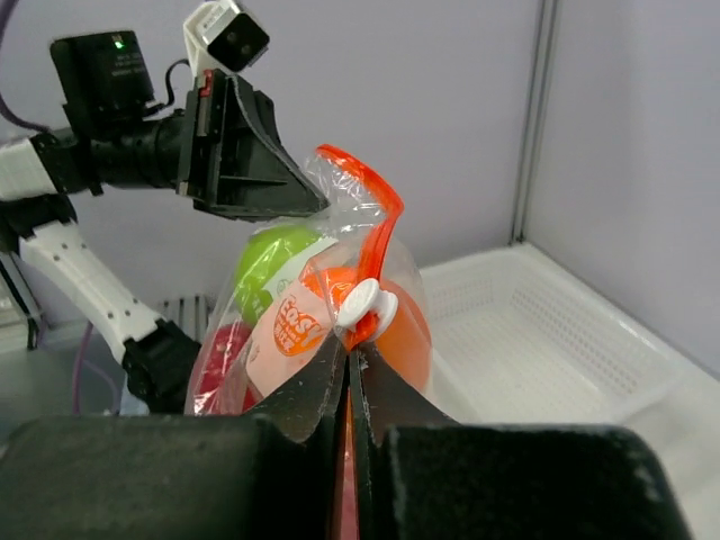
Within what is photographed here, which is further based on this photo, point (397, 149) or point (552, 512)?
point (397, 149)

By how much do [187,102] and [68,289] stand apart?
0.361 meters

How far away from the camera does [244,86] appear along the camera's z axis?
323mm

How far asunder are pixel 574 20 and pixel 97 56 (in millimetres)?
791

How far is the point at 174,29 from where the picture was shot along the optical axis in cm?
65.3

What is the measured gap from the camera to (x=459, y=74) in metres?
0.838

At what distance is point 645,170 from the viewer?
70.2cm

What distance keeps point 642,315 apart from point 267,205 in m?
0.729

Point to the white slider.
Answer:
[366, 305]

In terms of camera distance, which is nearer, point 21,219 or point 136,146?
point 136,146

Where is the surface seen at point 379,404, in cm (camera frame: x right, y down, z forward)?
(0.4, 2.4, 8.3)

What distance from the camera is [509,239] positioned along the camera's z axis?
42.85 inches

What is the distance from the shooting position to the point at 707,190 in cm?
61.4

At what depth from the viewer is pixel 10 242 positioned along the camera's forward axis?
1.746 feet

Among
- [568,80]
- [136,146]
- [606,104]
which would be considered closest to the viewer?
[136,146]

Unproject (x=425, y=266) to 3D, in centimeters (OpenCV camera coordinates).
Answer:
(15.5, -1.8, 104.0)

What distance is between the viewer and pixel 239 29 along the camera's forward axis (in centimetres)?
32.3

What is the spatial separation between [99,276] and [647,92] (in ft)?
2.722
